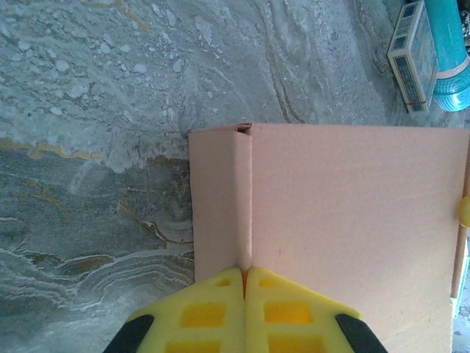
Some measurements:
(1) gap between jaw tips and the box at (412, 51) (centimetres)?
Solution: 25.5
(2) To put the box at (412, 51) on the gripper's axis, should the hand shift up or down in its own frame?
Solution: up
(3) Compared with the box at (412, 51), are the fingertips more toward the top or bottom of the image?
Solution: bottom
